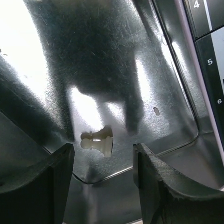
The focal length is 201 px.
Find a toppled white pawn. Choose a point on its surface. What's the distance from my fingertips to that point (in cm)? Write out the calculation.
Where the fingertips would meet: at (105, 147), depth ~ 14.8 cm
Toppled white pawn: at (99, 146), depth ~ 15.7 cm
Forward = object depth - fingertip depth = 15.7 - 14.8 = 0.9 cm
Right of the fingertips ~ -0.6 cm
Down from the fingertips ~ 0.0 cm
Straight-line distance = sqrt(forward**2 + right**2 + down**2) = sqrt(0.9**2 + (-0.6)**2 + 0.0**2) = 1.1 cm
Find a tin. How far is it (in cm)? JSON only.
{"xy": [32, 70], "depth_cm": 11.8}
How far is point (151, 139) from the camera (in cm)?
16.5
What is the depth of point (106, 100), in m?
0.137
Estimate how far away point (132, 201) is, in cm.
16.0
